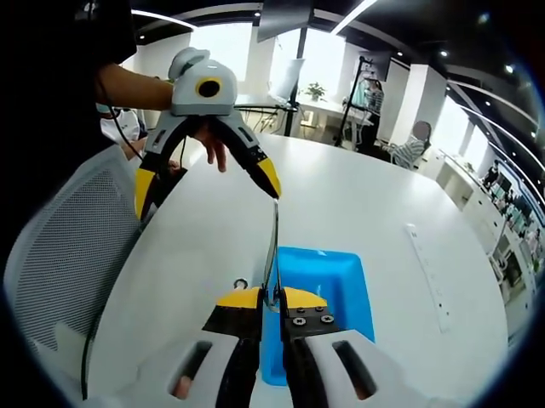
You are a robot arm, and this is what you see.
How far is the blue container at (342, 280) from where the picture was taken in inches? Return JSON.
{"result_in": 9.5}
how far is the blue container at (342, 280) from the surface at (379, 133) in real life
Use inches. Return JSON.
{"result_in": 176.8}
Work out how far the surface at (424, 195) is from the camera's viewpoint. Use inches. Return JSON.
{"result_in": 21.4}
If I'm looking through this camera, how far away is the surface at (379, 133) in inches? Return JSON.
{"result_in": 137.8}
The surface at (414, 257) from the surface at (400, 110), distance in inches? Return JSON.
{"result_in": 176.2}
